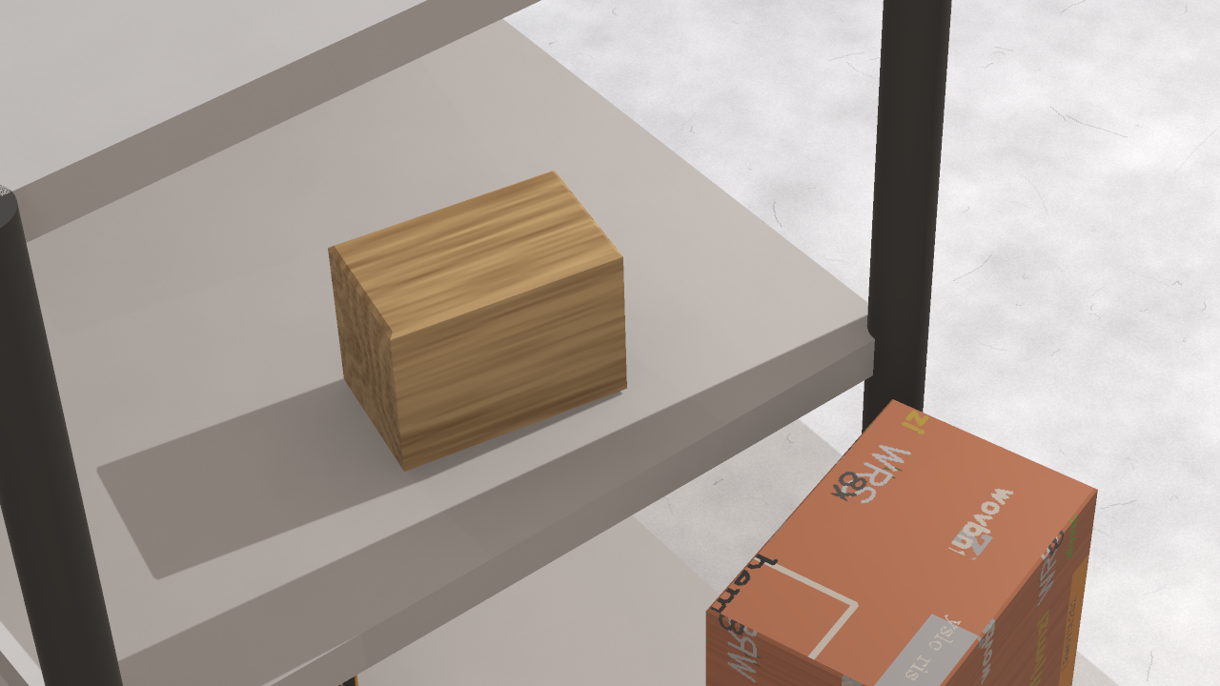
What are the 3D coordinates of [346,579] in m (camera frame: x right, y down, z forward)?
(-0.067, 0.061, 0.722)

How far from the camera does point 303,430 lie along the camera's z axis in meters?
0.762

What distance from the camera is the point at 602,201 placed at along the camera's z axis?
0.829 m

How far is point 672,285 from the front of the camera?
801mm

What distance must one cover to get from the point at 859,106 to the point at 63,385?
48.0cm

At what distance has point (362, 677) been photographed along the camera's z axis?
0.931 m

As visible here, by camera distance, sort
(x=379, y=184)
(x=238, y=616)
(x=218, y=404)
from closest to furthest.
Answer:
1. (x=238, y=616)
2. (x=218, y=404)
3. (x=379, y=184)

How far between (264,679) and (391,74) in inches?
9.66

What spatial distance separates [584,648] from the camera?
938 mm

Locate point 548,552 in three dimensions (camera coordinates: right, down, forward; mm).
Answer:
(-16, 55, 740)

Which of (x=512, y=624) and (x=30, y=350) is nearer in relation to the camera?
(x=30, y=350)

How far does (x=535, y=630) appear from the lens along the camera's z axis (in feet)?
3.099

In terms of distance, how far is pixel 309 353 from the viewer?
2.573ft

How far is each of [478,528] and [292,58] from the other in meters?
0.184

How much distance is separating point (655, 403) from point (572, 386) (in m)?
0.024

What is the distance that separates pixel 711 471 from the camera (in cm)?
101.6

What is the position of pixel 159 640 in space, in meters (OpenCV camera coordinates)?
(-0.113, 0.075, 0.708)

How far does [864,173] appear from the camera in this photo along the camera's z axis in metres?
1.137

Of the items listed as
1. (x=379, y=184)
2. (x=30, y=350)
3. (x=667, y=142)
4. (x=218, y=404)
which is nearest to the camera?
(x=30, y=350)

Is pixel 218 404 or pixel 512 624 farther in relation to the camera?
pixel 512 624

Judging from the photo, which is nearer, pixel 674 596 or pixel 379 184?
pixel 379 184

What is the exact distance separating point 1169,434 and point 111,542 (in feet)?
1.452
